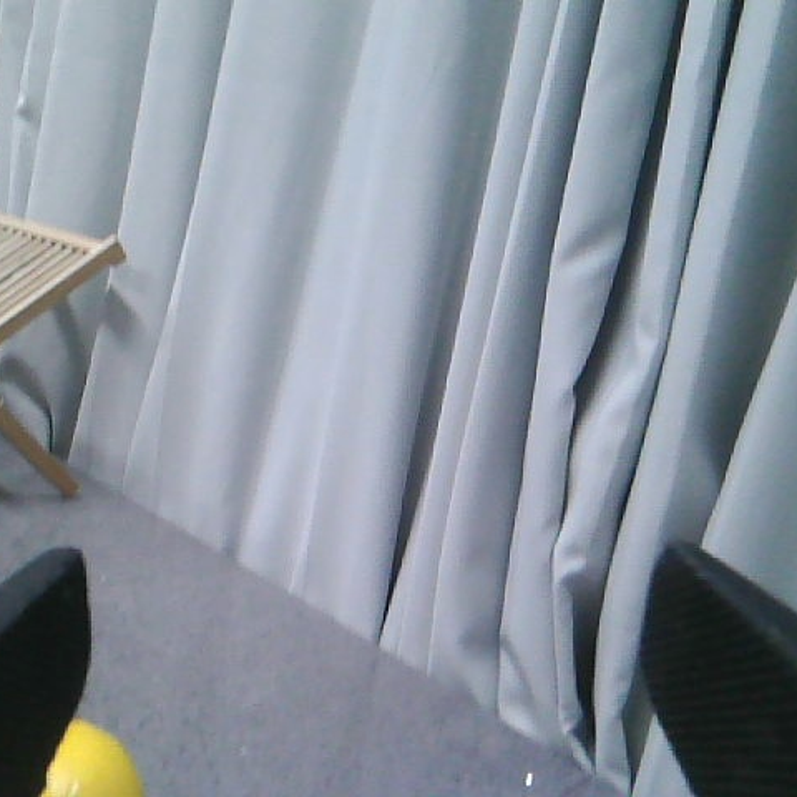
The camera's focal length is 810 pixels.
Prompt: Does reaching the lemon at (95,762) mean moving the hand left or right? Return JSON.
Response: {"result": "left"}

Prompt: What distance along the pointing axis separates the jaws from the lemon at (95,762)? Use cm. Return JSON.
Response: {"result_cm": 16.9}

